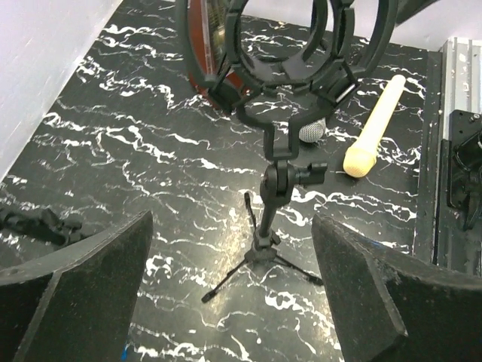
Which way, right or left, should the cream microphone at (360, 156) be pushed, as seen from the camera, to bring it to the middle of the picture?
a. right
b. left
=> b. left
Pushing the cream microphone from its right side in the image, would it travel toward the middle or the edge of the photo?
a. the edge
b. the middle
=> b. the middle
